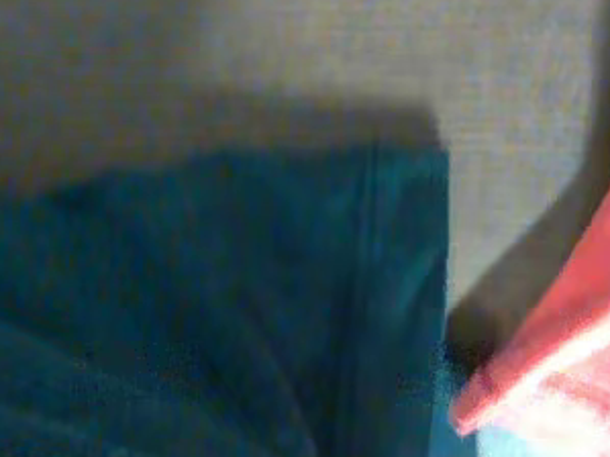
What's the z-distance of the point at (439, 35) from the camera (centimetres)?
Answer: 20.1 centimetres
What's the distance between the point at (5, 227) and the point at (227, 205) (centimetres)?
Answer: 8.1 centimetres
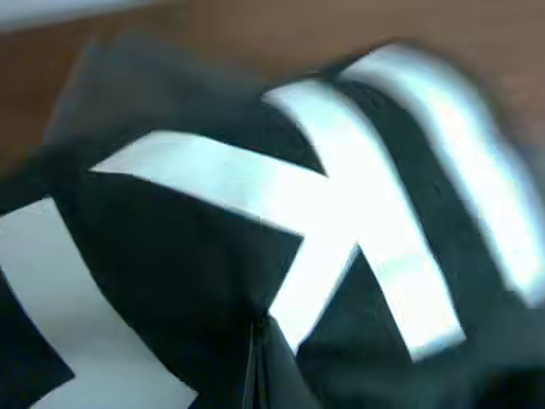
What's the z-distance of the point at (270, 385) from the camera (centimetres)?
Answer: 6.1 centimetres
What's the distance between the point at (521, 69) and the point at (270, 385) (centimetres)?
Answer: 24.3 centimetres
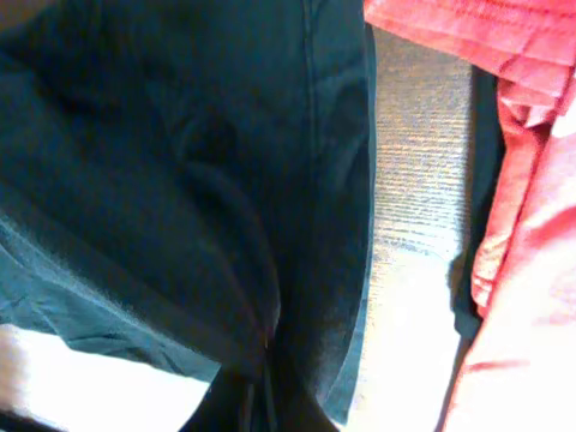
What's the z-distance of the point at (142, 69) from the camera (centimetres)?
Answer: 21.9 centimetres
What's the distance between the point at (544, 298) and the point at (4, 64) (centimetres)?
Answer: 33.1 centimetres
